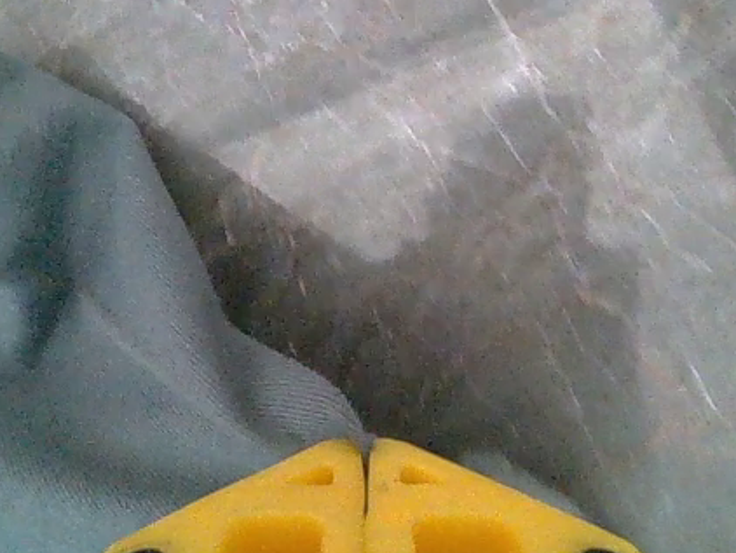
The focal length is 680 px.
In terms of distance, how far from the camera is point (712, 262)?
135 millimetres

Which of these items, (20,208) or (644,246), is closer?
(644,246)

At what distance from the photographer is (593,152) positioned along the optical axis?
0.444 ft

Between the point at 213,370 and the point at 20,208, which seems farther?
the point at 20,208

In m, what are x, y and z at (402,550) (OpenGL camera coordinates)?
(0.003, -0.026, -0.067)

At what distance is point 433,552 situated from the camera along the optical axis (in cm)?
7.5

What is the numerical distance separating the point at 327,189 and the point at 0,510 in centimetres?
9.9

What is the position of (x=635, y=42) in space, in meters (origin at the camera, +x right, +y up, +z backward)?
(0.053, 0.046, -0.130)

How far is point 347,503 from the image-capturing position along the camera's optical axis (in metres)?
0.075

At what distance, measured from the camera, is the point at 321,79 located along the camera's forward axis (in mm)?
144

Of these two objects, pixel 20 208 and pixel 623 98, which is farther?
pixel 20 208

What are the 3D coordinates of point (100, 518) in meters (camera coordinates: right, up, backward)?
(-0.055, -0.050, -0.145)

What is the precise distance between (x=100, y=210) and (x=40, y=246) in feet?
0.064

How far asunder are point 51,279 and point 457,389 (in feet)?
0.313

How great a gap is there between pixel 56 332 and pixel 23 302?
1.1 cm

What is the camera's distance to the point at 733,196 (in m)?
0.131

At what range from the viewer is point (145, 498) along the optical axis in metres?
0.143

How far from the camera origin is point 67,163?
155 mm

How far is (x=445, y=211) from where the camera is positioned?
0.472 feet
